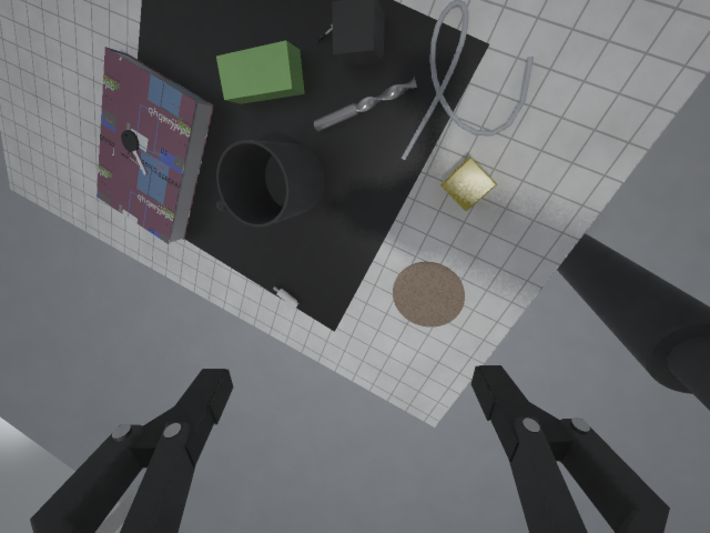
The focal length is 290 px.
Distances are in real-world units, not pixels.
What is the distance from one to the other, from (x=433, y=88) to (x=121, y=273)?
93.14 inches

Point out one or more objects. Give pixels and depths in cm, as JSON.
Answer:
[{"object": "plug", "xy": [286, 297], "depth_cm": 45.0}, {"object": "key", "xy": [132, 147], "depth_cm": 41.6}, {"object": "book", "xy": [161, 148], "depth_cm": 40.6}, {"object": "coaster", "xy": [428, 294], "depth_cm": 38.5}, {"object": "cube", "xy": [468, 183], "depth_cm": 29.6}, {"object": "block", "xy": [261, 73], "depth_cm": 33.0}]

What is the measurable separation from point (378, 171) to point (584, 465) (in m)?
0.323

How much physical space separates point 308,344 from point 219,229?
233 mm

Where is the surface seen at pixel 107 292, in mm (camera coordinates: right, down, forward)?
(-1774, 187, 2101)

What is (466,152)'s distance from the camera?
0.321 meters

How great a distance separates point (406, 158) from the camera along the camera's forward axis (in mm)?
341

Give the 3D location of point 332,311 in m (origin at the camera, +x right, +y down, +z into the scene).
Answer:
(-0.034, 0.068, 0.445)

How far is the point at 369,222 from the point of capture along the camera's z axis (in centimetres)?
38.0

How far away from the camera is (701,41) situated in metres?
0.242

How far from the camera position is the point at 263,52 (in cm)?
32.2

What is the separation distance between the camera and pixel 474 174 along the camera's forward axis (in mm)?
292

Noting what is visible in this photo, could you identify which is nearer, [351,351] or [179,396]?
[351,351]

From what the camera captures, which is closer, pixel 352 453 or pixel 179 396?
pixel 352 453

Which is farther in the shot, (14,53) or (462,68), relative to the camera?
(14,53)

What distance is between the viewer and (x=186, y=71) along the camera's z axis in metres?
0.389

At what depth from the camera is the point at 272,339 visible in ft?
5.738

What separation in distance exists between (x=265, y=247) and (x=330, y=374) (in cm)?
141.7
